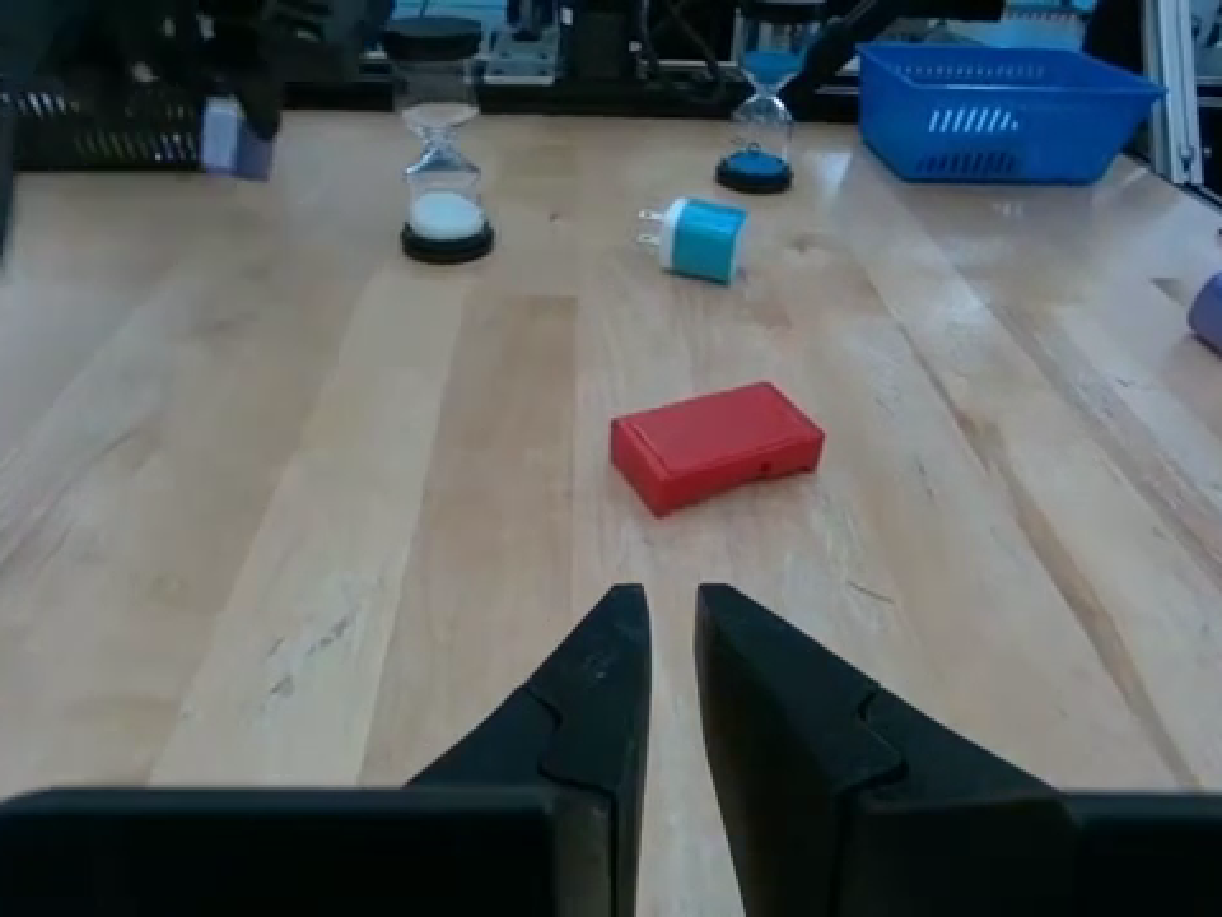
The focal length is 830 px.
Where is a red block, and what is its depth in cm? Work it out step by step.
Position in the image: (731, 436)
Edges: (621, 472), (806, 416)
Span in pixels = sqrt((806 - 621)**2 + (472 - 416)**2) = 193 px
Actual span ~ 6.4 cm
Depth = focal length * actual span / span in pixels = 830 * 6.4 / 193 = 27.5 cm
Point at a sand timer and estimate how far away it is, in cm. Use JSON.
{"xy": [434, 42], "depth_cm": 34.1}
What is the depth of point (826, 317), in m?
0.36
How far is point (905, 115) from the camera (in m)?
0.48
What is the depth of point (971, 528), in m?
0.25
